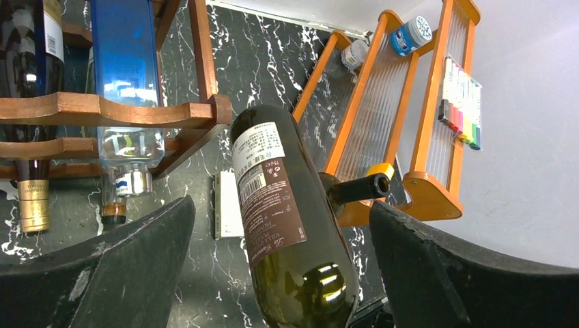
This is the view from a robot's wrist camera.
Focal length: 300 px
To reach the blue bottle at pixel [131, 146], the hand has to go left.
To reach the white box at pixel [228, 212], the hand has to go left.
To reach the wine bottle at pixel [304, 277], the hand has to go right.
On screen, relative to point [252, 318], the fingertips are higher.
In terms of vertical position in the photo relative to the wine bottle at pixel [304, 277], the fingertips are further up.
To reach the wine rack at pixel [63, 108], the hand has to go left.
